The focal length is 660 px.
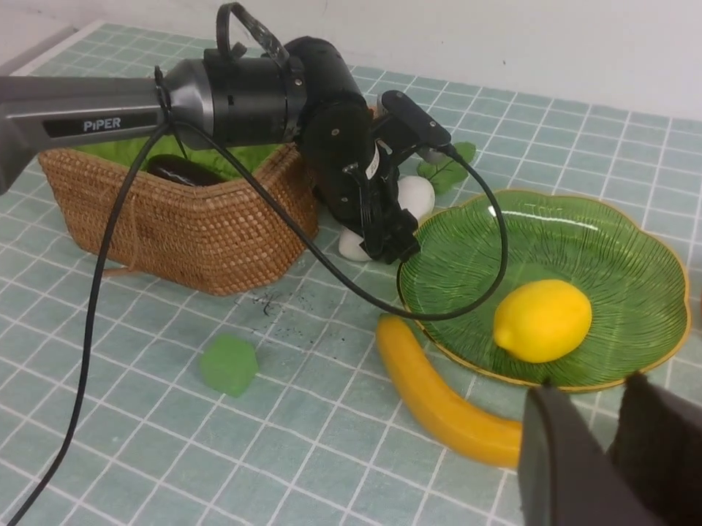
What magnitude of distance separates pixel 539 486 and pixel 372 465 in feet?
1.47

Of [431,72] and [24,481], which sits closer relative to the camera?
[24,481]

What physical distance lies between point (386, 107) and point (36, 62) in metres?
0.75

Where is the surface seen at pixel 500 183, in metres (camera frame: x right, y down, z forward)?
(0.171, -0.091, 0.766)

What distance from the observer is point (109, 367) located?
0.61 metres

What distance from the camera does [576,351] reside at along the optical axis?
1.906ft

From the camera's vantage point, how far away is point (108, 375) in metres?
0.60

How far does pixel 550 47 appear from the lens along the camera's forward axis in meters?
0.86

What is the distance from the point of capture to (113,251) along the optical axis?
0.69m

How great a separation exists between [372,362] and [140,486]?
8.57 inches

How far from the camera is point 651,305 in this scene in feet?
1.96

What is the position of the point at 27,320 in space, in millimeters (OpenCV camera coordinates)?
(-323, 57, 656)

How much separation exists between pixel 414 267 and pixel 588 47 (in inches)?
16.10

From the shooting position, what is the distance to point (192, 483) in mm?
515

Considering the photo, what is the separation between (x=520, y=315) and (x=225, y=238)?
26.6 cm

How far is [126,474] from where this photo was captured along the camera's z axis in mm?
523

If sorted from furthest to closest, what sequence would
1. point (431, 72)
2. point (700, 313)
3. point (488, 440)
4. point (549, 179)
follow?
point (431, 72) > point (549, 179) > point (700, 313) > point (488, 440)

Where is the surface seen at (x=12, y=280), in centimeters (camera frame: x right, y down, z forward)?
(-36.1, 1.8, 70.0)

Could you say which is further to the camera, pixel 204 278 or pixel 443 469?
pixel 204 278

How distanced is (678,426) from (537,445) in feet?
0.06

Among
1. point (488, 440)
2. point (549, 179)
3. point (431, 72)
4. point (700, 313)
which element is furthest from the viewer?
point (431, 72)

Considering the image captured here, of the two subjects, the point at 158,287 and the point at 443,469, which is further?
the point at 158,287

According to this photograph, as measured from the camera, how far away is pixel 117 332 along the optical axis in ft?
2.09
